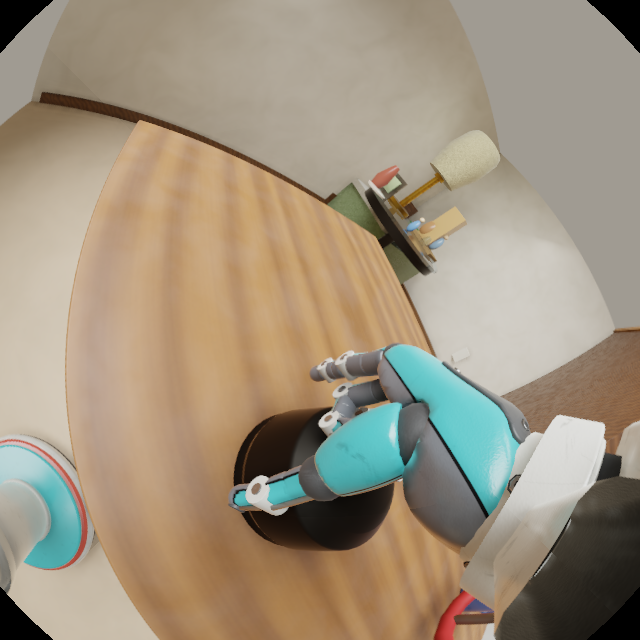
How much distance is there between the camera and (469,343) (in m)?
2.834

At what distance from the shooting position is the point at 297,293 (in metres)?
0.224

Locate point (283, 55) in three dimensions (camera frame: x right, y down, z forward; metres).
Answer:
(-0.271, -1.963, 1.100)

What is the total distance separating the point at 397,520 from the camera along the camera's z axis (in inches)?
6.74

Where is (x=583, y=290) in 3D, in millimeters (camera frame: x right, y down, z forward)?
(3187, -357, 1812)

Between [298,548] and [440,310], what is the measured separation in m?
3.460

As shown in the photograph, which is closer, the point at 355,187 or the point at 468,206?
the point at 355,187

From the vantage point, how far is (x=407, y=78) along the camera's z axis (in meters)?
1.430

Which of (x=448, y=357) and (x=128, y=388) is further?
(x=448, y=357)

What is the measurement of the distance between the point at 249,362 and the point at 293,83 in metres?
2.268

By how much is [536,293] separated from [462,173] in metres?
1.758

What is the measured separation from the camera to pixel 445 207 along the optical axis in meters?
3.080

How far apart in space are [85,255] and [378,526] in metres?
0.215

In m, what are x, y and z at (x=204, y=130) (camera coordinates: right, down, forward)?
(-0.959, -1.573, 1.510)

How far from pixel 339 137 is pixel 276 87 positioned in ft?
2.743

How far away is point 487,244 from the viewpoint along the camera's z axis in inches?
106.21

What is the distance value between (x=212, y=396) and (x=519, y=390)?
129.62 inches

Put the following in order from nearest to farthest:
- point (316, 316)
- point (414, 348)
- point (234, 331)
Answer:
point (414, 348), point (234, 331), point (316, 316)

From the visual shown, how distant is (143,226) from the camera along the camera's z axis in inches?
5.20

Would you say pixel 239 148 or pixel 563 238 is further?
pixel 563 238

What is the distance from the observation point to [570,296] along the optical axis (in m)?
1.942

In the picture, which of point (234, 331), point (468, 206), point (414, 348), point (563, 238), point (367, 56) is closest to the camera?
point (414, 348)

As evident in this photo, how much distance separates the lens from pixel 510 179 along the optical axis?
2394 mm
